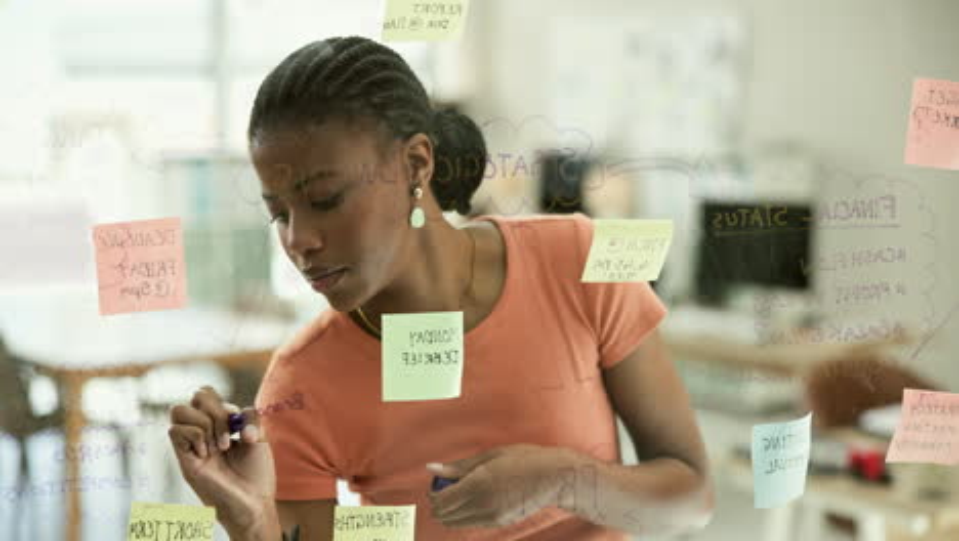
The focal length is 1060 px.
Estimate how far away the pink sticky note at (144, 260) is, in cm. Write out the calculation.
Endpoints: (139, 220), (139, 312)
Real size: about 9.8 cm
Apparent size = 312 - 220 = 92 px
Distance from the camera = focal length * real size / apparent size = 1060 * 9.8 / 92 = 112.9 cm
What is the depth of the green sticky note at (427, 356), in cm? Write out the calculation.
Endpoints: (422, 313), (422, 401)
Real size: about 9.9 cm
Apparent size = 401 - 313 = 88 px
Distance from the camera = focal length * real size / apparent size = 1060 * 9.9 / 88 = 119.2 cm
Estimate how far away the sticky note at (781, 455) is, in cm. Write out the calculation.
Endpoints: (781, 421), (781, 506)
Real size: about 11.2 cm
Apparent size = 506 - 421 = 85 px
Distance from the camera = focal length * real size / apparent size = 1060 * 11.2 / 85 = 139.7 cm
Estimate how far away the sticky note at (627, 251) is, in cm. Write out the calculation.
Endpoints: (589, 251), (669, 251)
Real size: about 9.6 cm
Apparent size = 669 - 589 = 80 px
Distance from the camera = focal length * real size / apparent size = 1060 * 9.6 / 80 = 127.2 cm
